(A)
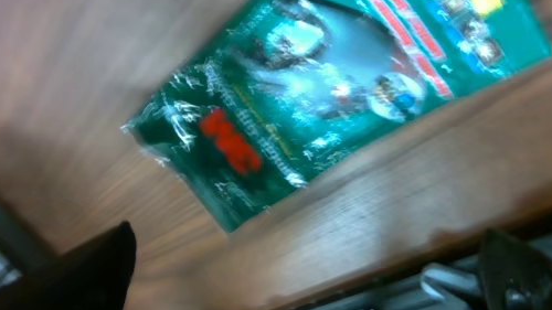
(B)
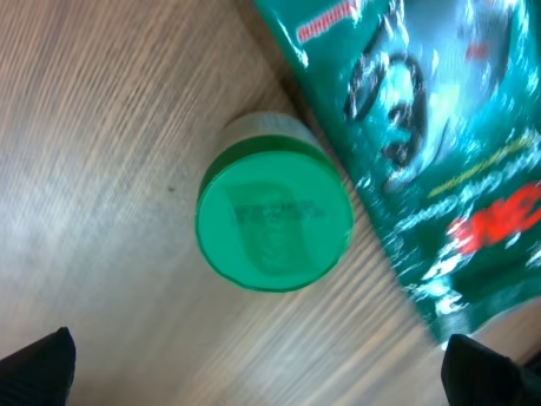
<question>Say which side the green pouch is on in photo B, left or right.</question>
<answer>right</answer>
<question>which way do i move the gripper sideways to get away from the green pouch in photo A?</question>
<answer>left</answer>
